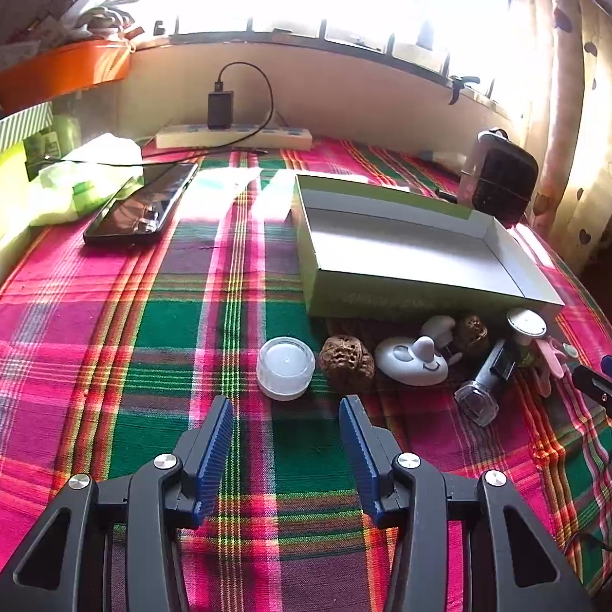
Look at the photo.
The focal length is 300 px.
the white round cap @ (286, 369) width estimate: 27 mm.
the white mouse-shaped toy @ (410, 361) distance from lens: 140 mm.
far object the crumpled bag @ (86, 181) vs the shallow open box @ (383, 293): The crumpled bag.
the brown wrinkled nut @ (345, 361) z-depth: 136 mm.
